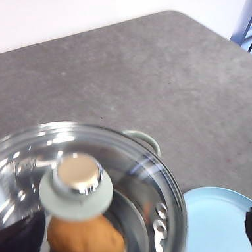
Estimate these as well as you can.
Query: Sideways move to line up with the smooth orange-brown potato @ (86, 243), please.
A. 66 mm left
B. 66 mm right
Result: A.
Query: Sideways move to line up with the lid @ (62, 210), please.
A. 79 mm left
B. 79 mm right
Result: A.
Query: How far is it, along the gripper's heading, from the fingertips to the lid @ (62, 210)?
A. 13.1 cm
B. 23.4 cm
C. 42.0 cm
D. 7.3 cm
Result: A.
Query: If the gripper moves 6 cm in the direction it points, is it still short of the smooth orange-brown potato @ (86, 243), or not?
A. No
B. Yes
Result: B.
